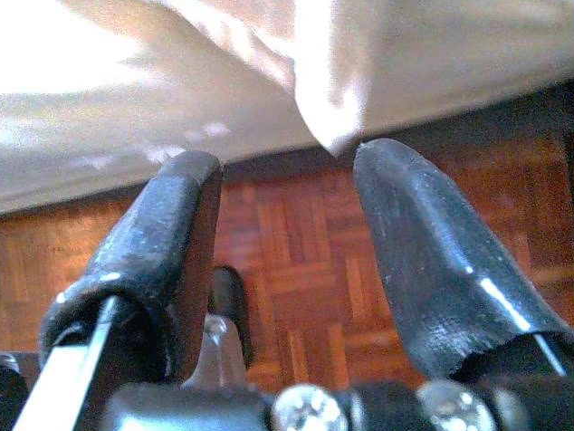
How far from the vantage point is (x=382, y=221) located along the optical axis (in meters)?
0.081

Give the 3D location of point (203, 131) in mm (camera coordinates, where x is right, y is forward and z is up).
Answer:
(-67, 284, 66)

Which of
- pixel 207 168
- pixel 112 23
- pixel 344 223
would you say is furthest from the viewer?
pixel 344 223

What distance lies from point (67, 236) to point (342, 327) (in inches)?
21.36

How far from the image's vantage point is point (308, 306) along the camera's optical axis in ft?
2.230

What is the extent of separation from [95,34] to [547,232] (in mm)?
787

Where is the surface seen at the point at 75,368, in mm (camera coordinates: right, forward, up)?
(-32, 54, -23)

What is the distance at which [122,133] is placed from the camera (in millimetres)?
278

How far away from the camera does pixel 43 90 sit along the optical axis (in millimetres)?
252

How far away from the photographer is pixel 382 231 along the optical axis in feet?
0.265

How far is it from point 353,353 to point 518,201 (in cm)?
42.9

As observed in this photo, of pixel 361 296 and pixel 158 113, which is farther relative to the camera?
pixel 361 296

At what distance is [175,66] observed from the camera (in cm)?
24.2

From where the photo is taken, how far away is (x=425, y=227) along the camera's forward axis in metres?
0.064

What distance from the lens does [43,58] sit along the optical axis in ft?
0.809

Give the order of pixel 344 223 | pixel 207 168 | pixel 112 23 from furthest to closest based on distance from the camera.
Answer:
pixel 344 223 > pixel 112 23 > pixel 207 168

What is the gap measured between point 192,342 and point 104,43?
248 millimetres

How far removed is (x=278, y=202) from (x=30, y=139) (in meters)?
0.443

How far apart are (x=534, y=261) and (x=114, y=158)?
0.745 metres

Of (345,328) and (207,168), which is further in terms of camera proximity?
(345,328)

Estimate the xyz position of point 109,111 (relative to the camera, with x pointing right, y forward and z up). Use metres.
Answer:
(-0.131, 0.261, 0.076)

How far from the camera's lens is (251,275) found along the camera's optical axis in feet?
2.229

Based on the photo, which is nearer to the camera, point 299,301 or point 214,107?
point 214,107
